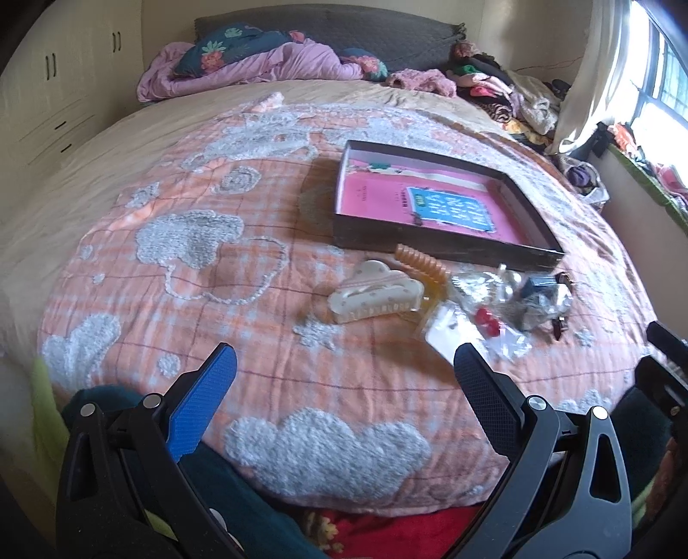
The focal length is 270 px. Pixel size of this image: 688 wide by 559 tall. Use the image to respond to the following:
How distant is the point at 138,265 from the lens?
23.4 centimetres

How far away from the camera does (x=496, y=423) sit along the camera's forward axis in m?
0.067

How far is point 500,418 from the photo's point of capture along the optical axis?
0.214 feet

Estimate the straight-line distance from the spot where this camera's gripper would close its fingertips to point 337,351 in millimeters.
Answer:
79

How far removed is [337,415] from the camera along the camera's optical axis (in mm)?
174

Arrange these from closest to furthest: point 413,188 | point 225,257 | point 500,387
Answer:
point 500,387, point 225,257, point 413,188

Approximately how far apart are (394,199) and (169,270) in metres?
0.290

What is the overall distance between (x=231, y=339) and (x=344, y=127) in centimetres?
54.3

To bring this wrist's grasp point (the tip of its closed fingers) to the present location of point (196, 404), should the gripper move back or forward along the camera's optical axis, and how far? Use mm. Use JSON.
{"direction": "back", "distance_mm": 60}

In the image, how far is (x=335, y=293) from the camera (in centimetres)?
21.4

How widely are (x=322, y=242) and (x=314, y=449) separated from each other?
7.78 inches

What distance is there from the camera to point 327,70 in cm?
114.3

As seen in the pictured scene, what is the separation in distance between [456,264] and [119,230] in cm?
43.5

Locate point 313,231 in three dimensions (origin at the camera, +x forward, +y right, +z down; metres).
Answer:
(0.288, -0.033, -0.047)

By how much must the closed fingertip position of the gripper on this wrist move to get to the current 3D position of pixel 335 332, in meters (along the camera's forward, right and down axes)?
(0.084, -0.006, 0.013)

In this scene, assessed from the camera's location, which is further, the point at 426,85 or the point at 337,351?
the point at 426,85

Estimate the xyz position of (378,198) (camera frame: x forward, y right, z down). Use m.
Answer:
(0.339, 0.046, -0.100)

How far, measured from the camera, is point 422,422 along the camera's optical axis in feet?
0.570

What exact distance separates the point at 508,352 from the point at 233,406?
0.246 m

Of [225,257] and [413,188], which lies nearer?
[225,257]

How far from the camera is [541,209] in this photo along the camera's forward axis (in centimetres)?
40.0

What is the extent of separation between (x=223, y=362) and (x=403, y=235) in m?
0.207

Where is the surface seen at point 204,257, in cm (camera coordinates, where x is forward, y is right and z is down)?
(25.1, -14.6, -1.8)

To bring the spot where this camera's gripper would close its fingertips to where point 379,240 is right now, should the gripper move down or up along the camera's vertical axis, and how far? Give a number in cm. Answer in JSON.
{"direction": "up", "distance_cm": 6.8}

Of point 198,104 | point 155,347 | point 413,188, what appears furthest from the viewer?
point 198,104

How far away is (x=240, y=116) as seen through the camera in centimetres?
55.5

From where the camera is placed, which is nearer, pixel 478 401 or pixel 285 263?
pixel 478 401
